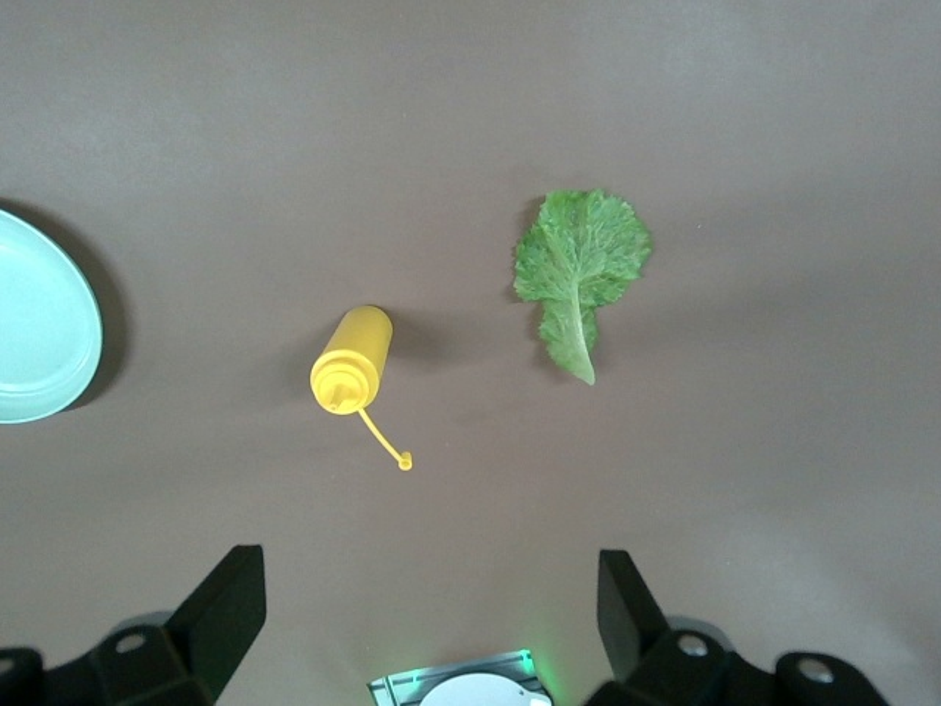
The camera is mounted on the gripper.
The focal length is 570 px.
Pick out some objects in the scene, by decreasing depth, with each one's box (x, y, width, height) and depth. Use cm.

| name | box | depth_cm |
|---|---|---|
| turquoise plate | [0, 210, 101, 214] | 50.0 |
| green lettuce leaf | [515, 190, 136, 194] | 49.5 |
| yellow squeeze bottle | [310, 306, 102, 165] | 38.4 |

